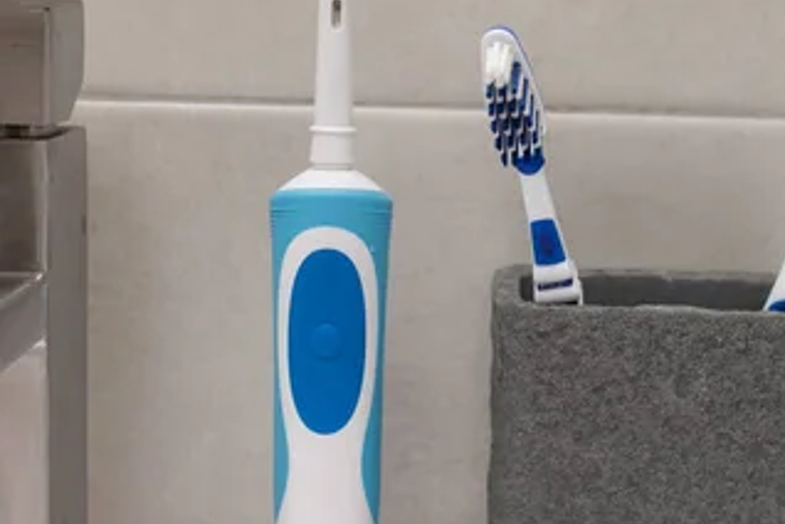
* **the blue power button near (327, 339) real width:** 2.0 centimetres.
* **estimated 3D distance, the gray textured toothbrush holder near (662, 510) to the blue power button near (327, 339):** 10.1 centimetres.
